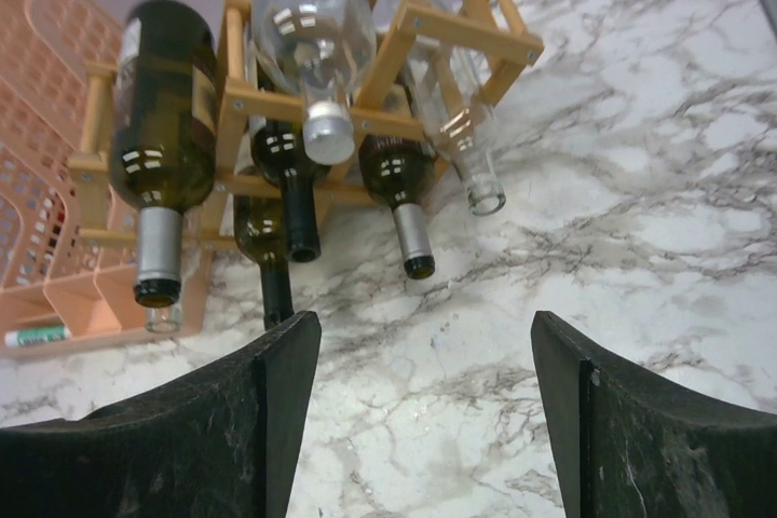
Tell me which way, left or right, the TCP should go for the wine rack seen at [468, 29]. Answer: right
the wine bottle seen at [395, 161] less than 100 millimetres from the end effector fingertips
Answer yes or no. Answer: no
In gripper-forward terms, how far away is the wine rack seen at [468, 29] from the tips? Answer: 279 millimetres
